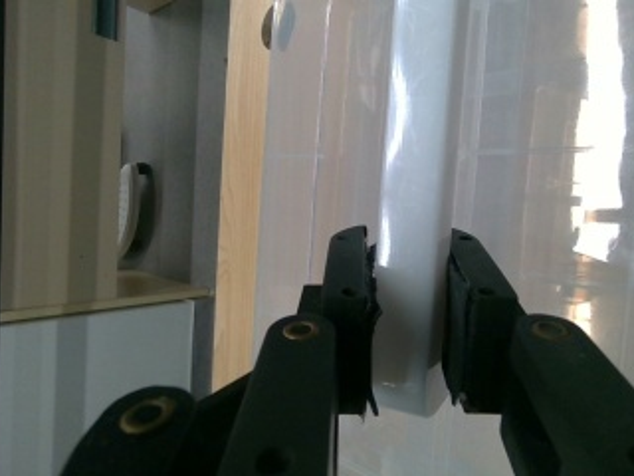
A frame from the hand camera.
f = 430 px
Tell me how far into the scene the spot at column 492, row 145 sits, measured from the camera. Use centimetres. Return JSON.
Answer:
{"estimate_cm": 28.9}
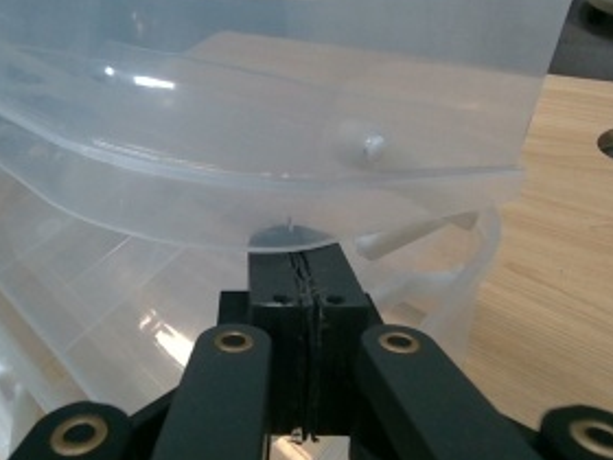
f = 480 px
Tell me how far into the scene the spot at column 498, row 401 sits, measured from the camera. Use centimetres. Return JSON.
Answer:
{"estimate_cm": 25.4}
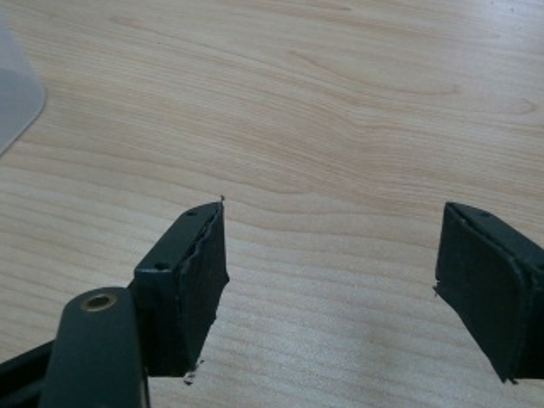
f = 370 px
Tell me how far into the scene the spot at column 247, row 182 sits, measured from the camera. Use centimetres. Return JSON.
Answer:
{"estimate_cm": 16.7}
